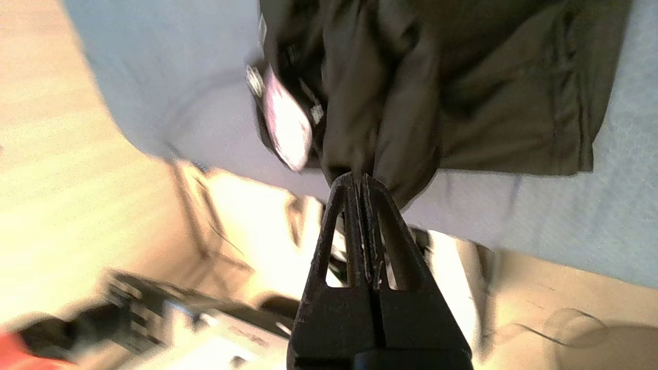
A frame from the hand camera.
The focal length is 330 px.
In the real scene, the garment seen at column 462, row 93 and the surface at column 550, row 94 are separated by 6.5 centimetres, point to point.
The vector from the surface at column 450, row 91 to the surface at column 485, row 178 has a length of 9.8 centimetres.
The distance from the camera to the surface at column 258, row 148 comes out to 46.6 centimetres.
In camera coordinates, the garment seen at column 462, row 93 has a depth of 28.7 centimetres.
Of the surface at column 155, row 80 and the surface at column 550, row 94, the one in front from the camera's view is the surface at column 550, row 94.
The surface at column 596, row 53 sits 23.5 centimetres from the camera.
The depth of the surface at column 485, row 178 is 32.8 centimetres.
